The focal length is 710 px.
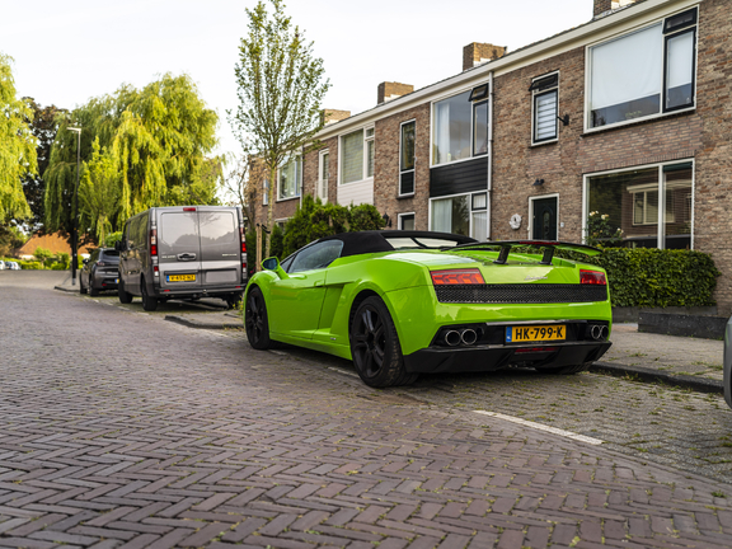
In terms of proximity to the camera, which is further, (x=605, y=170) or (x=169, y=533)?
(x=605, y=170)

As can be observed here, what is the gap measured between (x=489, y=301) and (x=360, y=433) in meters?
1.74

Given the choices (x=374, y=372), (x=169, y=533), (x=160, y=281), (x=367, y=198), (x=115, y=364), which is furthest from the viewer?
(x=367, y=198)

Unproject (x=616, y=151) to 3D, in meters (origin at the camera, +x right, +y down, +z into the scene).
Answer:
(5.22, -2.55, 14.86)

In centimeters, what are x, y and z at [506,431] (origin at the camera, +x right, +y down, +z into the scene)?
(91, 102, 463)

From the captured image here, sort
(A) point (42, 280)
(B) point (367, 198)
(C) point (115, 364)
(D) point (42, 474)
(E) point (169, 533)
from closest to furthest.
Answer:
(E) point (169, 533) < (D) point (42, 474) < (C) point (115, 364) < (B) point (367, 198) < (A) point (42, 280)

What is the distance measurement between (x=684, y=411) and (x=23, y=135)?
108ft

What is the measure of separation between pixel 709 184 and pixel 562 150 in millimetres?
3818

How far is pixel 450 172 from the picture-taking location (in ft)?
65.9

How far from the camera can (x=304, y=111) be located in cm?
1419

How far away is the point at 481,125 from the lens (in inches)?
754

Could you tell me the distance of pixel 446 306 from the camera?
549 centimetres

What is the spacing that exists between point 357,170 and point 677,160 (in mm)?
13392

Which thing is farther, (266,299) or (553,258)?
(266,299)

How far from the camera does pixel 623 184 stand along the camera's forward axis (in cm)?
1483

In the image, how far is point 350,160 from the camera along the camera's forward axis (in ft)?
85.3

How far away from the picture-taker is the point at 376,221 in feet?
61.1

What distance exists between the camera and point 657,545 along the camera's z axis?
2.80 meters

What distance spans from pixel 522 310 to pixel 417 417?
1376mm

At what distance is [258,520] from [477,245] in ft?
12.6

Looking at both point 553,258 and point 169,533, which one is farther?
point 553,258

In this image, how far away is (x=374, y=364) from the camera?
6.12 metres

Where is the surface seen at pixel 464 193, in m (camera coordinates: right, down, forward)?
(2.69, -2.21, 19.46)
